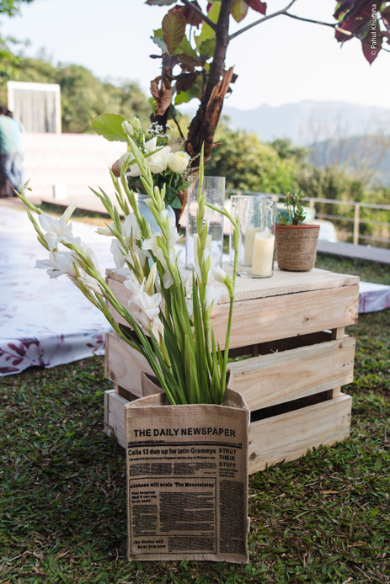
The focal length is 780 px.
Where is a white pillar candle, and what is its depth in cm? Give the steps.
Position in the image: (263, 254)
Endpoints: (261, 275), (264, 231)
Size in pixels = √((264 − 261)² + (275 − 231)²) = 44 px
Actual size ≈ 11.2 cm
Distance from the camera = focal length × actual size / size in pixels = 780 × 11.2 / 44 = 198.5 cm
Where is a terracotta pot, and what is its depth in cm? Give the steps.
Position in the image: (296, 246)
Endpoints: (294, 271), (298, 225)
Size in pixels = √((298 − 294)² + (271 − 225)²) = 46 px
Actual size ≈ 12.4 cm
Distance from the camera = focal length × actual size / size in pixels = 780 × 12.4 / 46 = 210.3 cm
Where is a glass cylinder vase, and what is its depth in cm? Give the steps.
Position in the image: (209, 218)
Endpoints: (192, 267), (210, 177)
Size in pixels = √((210 − 192)² + (267 − 177)²) = 92 px
Actual size ≈ 23.0 cm
Distance from the camera = focal length × actual size / size in pixels = 780 × 23.0 / 92 = 195.0 cm
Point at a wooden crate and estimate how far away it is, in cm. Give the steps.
Position in the image: (275, 360)
Endpoints: (113, 380), (353, 350)
Size in pixels = √((353 − 113)² + (380 − 350)²) = 242 px
Actual size ≈ 62.1 cm
Distance from the camera = focal length × actual size / size in pixels = 780 × 62.1 / 242 = 200.2 cm
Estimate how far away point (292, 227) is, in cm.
204.9
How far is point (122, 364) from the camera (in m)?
1.992
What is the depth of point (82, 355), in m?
2.725
